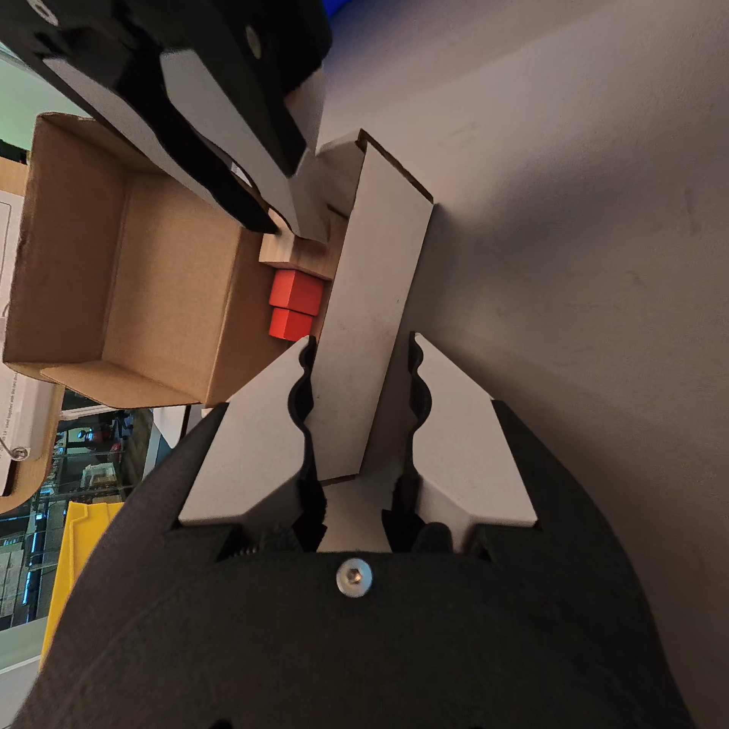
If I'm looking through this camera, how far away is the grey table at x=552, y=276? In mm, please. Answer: About 114 millimeters.
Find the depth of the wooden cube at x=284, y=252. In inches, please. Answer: I'd estimate 7.1 inches.
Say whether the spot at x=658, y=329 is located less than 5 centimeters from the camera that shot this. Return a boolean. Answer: False
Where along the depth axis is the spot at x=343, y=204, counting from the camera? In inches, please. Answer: Around 7.1 inches.
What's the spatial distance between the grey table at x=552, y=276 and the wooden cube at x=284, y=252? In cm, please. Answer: That's roughly 13.9 centimeters.
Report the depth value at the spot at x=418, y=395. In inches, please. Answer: 4.1 inches.
